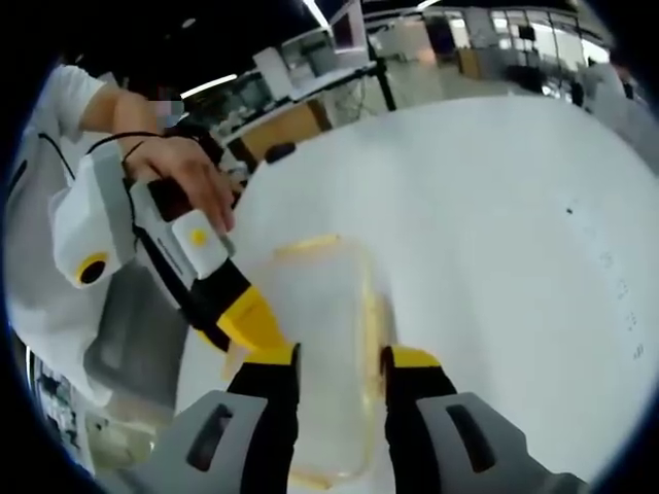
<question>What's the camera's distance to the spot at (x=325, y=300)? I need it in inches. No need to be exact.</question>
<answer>9 in</answer>
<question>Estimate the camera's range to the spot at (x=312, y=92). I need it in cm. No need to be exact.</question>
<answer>47 cm</answer>
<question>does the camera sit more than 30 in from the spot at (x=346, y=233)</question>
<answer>no</answer>
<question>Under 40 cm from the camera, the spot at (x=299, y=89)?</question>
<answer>no</answer>
